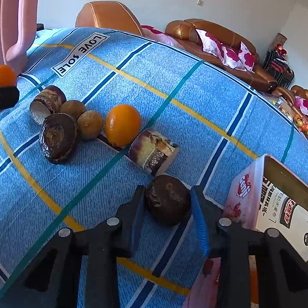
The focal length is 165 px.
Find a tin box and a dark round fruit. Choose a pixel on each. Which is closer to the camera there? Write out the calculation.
Tin box: at (296, 204), depth ≈ 15.2 cm
Dark round fruit: at (168, 200), depth ≈ 10.8 cm
Depths: 10.8 < 15.2
Closer: dark round fruit
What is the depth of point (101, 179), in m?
0.124
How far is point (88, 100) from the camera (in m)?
0.171
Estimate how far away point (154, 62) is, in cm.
19.2
